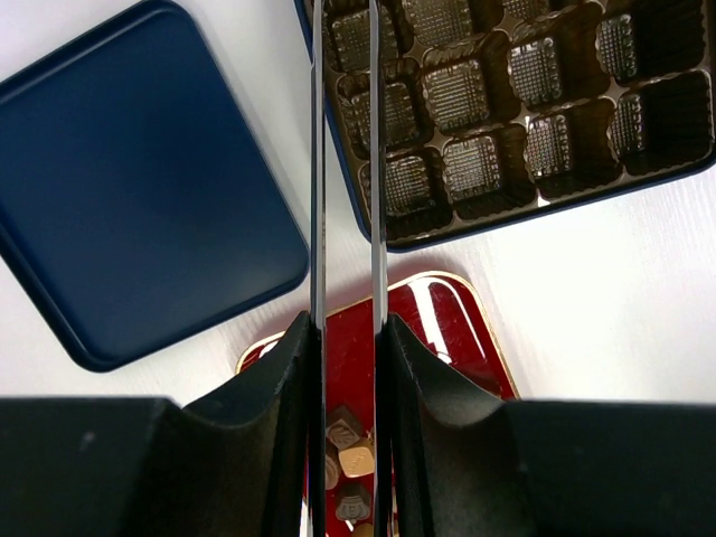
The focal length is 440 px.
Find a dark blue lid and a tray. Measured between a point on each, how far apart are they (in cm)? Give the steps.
Dark blue lid: pixel (148, 226), depth ≈ 28.6 cm
Tray: pixel (488, 151), depth ≈ 26.0 cm
Difference across the image ≈ 21.9 cm
Depth difference = 28.6 - 26.0 = 2.6 cm
Total distance = sqrt(difference across the image^2 + depth difference^2) = sqrt(21.9^2 + 2.6^2) = 22.1 cm
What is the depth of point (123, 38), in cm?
25.7
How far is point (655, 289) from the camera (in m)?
0.283
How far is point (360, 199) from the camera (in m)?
0.222
